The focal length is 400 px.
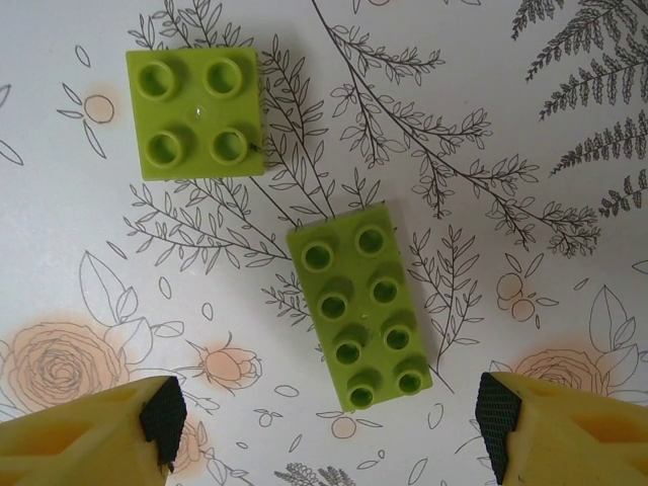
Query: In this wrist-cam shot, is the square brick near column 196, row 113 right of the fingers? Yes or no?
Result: No
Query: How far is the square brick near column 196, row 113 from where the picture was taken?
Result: Approx. 3.9 inches
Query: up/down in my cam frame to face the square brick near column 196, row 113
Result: Up
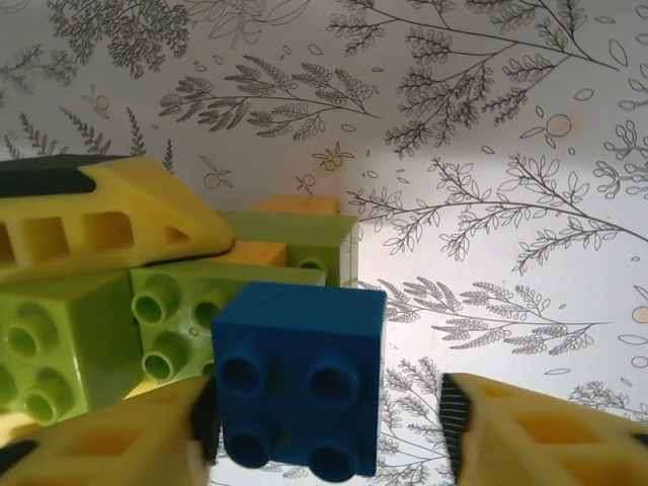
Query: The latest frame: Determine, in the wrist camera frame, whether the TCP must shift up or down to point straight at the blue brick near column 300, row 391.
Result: Up
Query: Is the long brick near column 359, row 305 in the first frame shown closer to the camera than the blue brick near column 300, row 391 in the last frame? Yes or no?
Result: No
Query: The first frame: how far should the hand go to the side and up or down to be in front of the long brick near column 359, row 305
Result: Right: 0.4 inches, up: 0.1 inches
